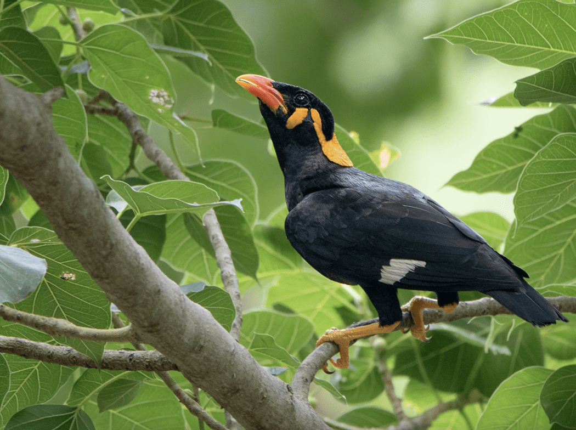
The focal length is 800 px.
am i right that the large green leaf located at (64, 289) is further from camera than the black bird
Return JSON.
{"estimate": false}
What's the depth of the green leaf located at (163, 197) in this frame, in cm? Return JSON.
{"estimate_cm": 49.4}
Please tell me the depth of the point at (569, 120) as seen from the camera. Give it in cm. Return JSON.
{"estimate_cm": 65.3}
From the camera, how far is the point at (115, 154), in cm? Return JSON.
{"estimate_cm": 72.7}
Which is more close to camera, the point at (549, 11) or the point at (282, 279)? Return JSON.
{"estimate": "point at (549, 11)"}
